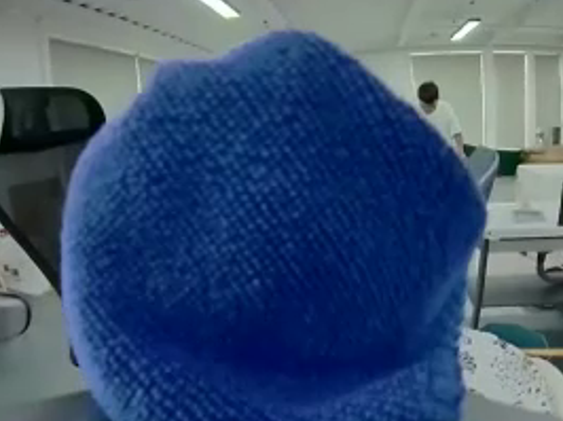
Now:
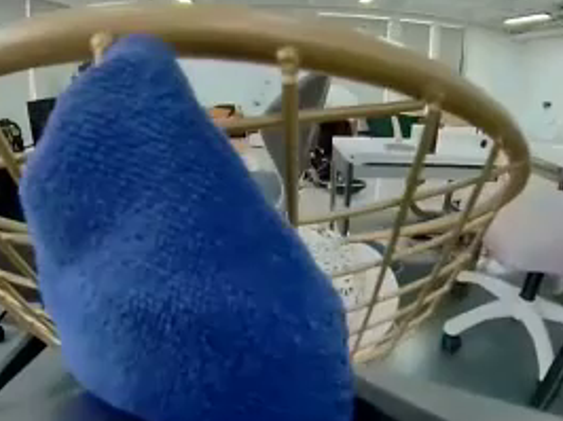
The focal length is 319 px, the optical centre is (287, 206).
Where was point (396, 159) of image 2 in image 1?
[527, 233]
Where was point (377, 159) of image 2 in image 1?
[509, 234]
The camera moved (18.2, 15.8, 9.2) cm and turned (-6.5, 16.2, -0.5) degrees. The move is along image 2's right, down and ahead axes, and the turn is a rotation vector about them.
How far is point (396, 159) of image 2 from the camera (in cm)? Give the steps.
Match in image 1: (527, 233)
Lens distortion: too large to triangulate
Estimated depth ≈ 118.5 cm
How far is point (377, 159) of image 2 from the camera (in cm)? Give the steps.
Match in image 1: (509, 234)
Lens distortion: too large to triangulate
Estimated depth ≈ 118.4 cm
